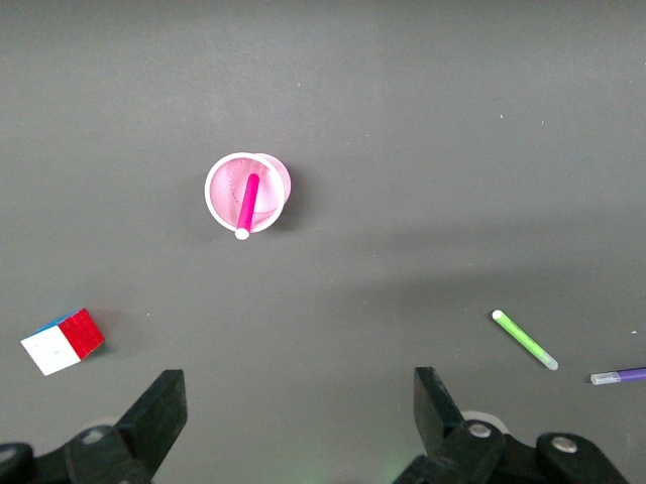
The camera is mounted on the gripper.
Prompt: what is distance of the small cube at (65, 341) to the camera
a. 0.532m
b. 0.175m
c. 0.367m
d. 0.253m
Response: a

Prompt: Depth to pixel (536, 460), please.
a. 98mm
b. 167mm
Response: a

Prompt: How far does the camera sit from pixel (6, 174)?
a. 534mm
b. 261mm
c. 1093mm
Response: a

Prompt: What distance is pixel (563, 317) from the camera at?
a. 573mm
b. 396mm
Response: a

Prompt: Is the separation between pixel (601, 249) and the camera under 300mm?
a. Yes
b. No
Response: b

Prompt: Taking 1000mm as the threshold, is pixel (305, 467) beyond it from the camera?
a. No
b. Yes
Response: a

